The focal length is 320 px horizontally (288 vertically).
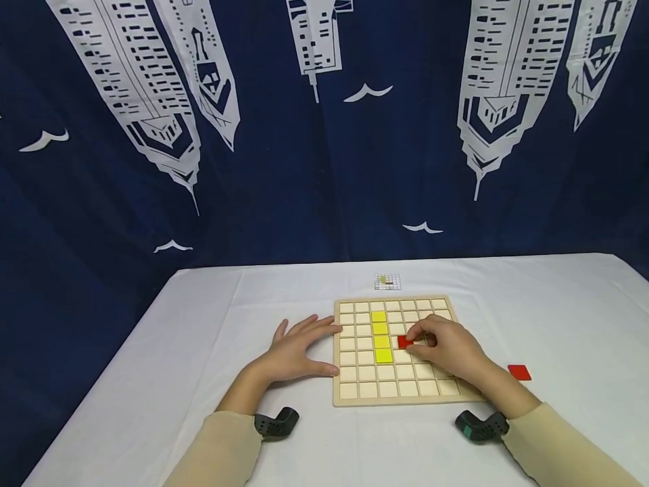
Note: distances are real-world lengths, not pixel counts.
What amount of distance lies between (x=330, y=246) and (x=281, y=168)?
22.3cm

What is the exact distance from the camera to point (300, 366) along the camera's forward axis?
488mm

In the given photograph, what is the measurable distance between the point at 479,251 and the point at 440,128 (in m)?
0.32

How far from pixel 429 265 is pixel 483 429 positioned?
37.4 centimetres

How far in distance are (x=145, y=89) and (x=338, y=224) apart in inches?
16.05

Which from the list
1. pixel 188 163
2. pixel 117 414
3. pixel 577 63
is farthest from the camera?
pixel 188 163

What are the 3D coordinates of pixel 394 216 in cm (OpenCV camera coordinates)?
(14.6, -6.1, 65.7)

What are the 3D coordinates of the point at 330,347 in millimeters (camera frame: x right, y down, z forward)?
(12, 196, 548)

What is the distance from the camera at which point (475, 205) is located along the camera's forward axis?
62.1 centimetres

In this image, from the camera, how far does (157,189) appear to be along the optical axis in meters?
0.64

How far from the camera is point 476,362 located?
42.1 cm

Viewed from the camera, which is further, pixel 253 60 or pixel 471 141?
pixel 471 141

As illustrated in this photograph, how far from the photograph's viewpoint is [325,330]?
558mm

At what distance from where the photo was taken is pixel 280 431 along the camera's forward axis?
16.77 inches

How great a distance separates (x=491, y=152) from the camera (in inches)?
21.10

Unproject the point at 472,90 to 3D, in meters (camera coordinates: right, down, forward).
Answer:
(0.227, -0.261, 0.482)

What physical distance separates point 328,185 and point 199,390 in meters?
0.43

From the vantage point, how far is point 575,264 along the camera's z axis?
64.9cm

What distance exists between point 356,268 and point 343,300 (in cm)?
11.2

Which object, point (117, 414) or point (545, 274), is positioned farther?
point (545, 274)

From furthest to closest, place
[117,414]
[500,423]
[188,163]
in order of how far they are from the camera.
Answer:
[188,163] → [117,414] → [500,423]

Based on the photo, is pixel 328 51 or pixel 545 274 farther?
pixel 545 274

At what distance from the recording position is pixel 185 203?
2.169ft
